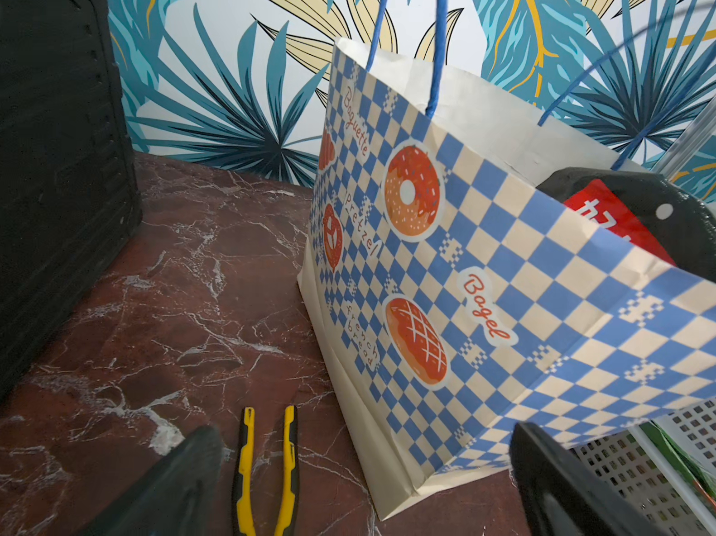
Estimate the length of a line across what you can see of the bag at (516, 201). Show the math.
Actual size ≈ 31.8 cm
Opposite edges: (468, 73), (604, 434)
Apparent size = √((604 − 468)² + (434 − 73)²) = 386 px
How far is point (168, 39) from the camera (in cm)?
47.5
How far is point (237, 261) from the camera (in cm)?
42.3
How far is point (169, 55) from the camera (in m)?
0.49
